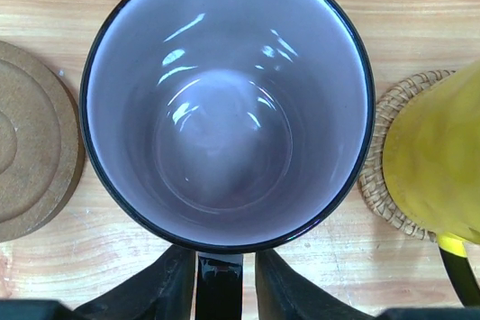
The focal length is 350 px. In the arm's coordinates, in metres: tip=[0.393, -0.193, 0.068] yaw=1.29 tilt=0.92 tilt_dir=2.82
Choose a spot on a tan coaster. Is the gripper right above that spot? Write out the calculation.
Tan coaster: at (9, 151)
Spot straight below the gripper: (224, 247)
Offset right in the image ≈ -0.116 m
Offset up in the image ≈ 0.047 m
Image right, in the arm's axes = (cos(yaw), sin(yaw)) = (cos(1.29), sin(1.29)) = (0.277, 0.961)
Image up, in the arm's axes = (-sin(yaw), cos(yaw)) = (-0.961, 0.277)
Move = offset right · image right + offset up · image up = -0.116 · (0.277, 0.961) + 0.047 · (-0.961, 0.277) = (-0.077, -0.098) m
Target = tip + move = (0.393, -0.193) + (-0.077, -0.098) = (0.316, -0.291) m
Length of the move = √((-0.077)² + (-0.098)²) = 0.125 m
Lined up (within 0.02 m)? 0.125 ≥ 0.02, so no
